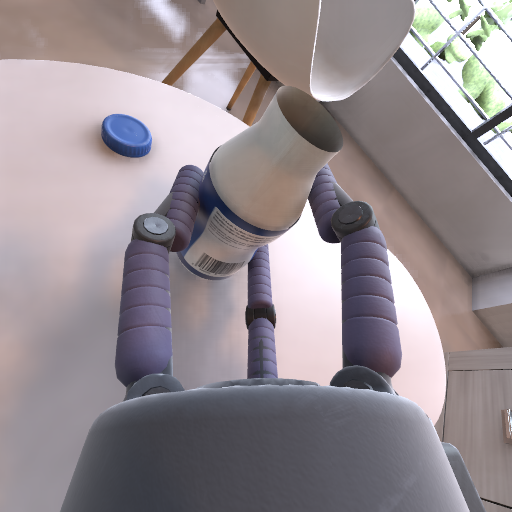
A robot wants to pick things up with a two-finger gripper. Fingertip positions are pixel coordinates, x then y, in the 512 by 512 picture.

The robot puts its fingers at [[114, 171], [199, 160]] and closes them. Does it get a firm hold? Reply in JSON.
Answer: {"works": false, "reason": "misses"}

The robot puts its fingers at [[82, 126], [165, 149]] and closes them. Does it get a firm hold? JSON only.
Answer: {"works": true}

